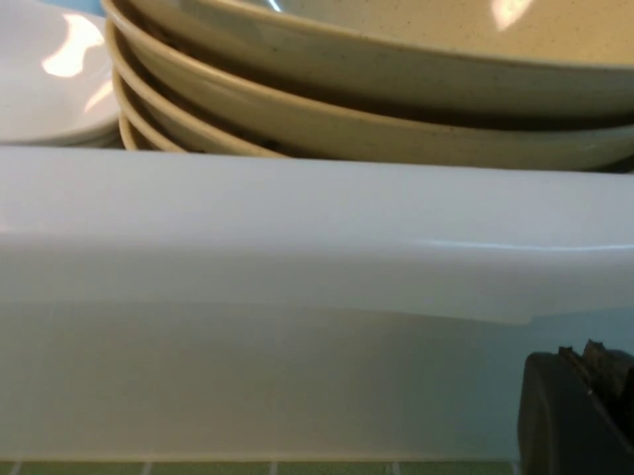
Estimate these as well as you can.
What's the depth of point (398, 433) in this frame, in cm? 21.5 cm
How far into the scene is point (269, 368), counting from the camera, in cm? 17.8 cm
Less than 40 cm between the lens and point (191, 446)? yes
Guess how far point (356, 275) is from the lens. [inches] 5.3 in
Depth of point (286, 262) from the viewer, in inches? 5.2 in
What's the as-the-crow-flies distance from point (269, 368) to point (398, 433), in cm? 6.6 cm
